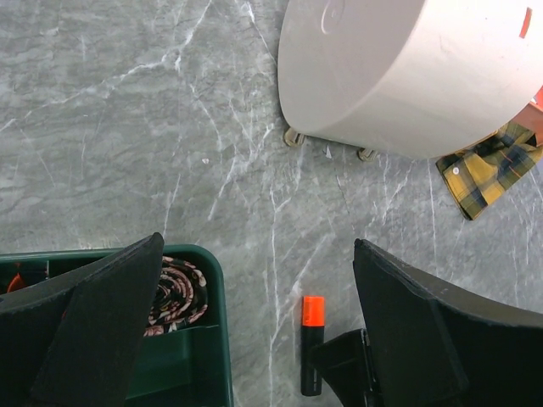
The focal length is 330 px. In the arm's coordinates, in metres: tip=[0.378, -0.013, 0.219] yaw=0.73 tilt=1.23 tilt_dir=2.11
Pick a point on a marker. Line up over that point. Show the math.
Marker: at (314, 314)
Going straight down, the gripper lands at: (186, 271)
Offset right in the image ≈ 0.160 m
Offset up in the image ≈ -0.034 m
Image right, in the arm's axes = (cos(yaw), sin(yaw)) = (cos(0.73), sin(0.73)) = (0.745, 0.667)
Image up, in the arm's axes = (-sin(yaw), cos(yaw)) = (-0.667, 0.745)
Move = offset right × image right + offset up × image up = 0.160 × (0.745, 0.667) + (-0.034) × (-0.667, 0.745) = (0.142, 0.081) m
New position = tip + move = (0.378, -0.013) + (0.142, 0.081) = (0.520, 0.068) m
Distance to move = √(0.142² + 0.081²) = 0.163 m
Lined up to begin with (within 0.02 m)? 0.163 ≥ 0.02, so no
